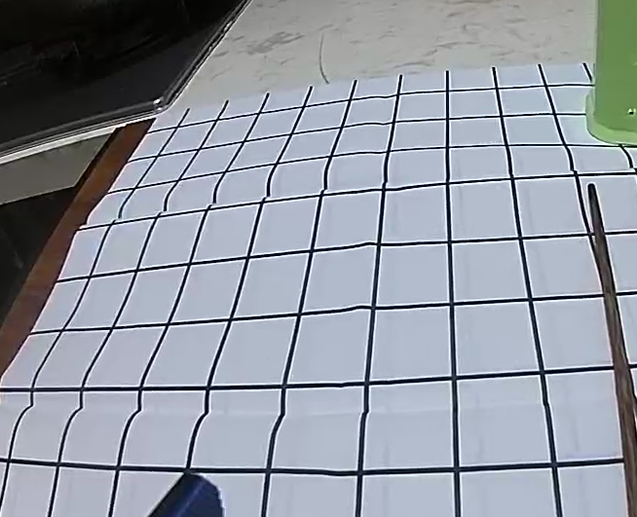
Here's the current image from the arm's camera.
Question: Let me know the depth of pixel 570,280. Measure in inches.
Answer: 11.3 inches.

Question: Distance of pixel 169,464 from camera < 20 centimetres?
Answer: No.

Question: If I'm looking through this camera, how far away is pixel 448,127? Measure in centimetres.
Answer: 42.0 centimetres.

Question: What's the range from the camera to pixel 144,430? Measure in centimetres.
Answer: 28.0 centimetres.

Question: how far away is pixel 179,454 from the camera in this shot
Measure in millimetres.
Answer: 265 millimetres.

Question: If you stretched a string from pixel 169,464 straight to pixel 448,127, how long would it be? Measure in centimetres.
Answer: 29.5 centimetres.

